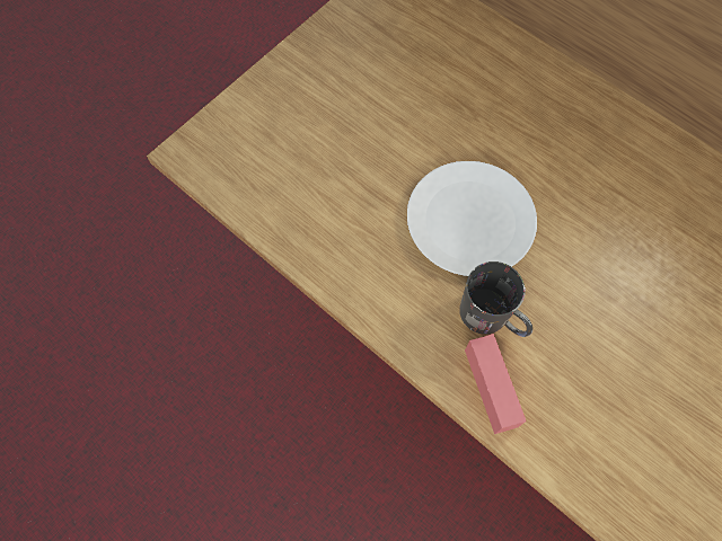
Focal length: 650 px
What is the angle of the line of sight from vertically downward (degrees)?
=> 23°
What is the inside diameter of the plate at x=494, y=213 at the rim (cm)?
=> 22.8 cm
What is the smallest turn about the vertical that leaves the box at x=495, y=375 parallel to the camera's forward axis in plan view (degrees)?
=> 15°
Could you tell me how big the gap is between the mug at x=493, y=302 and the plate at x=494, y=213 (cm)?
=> 1.4 cm
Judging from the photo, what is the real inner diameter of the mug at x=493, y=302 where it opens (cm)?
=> 8.7 cm
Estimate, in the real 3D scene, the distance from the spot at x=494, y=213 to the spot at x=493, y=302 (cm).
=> 17.4 cm
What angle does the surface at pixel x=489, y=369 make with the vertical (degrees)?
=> 89°
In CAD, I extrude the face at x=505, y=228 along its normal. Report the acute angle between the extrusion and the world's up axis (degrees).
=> 0°
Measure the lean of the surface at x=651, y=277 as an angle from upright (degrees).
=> 90°
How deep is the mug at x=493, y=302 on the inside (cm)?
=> 10.5 cm
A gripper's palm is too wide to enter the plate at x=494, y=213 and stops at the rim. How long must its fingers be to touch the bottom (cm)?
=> 1.5 cm
